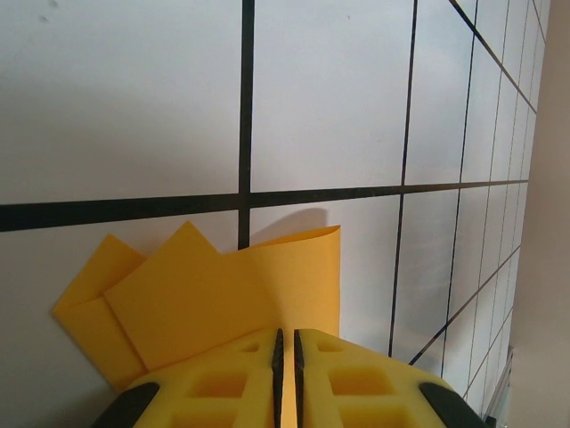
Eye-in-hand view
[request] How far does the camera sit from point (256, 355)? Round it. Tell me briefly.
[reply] 0.07 m, roughly.
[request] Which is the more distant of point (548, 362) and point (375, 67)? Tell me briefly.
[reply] Point (548, 362) is further away.
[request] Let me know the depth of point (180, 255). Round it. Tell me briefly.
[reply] 0.07 m from the camera.
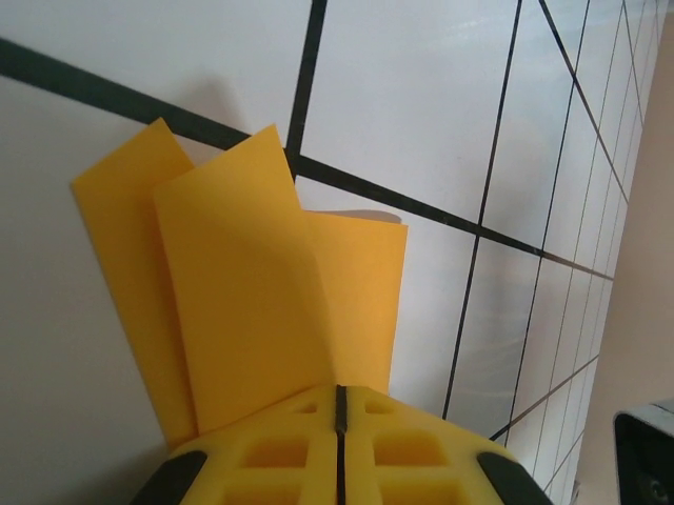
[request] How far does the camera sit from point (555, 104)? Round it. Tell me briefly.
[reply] 0.21 m, roughly.
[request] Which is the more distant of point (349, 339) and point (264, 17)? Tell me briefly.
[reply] Point (349, 339) is further away.
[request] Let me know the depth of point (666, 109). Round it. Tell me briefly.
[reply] 0.57 m from the camera.
